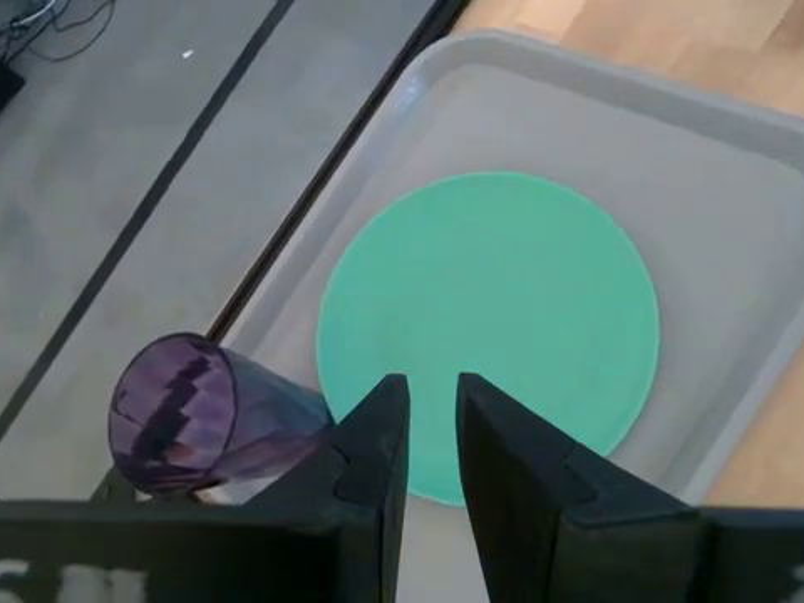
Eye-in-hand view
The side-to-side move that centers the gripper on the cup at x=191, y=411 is 5.1 inches to the left.
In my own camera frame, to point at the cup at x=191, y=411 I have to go down.
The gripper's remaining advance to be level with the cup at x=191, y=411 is 8.2 inches.
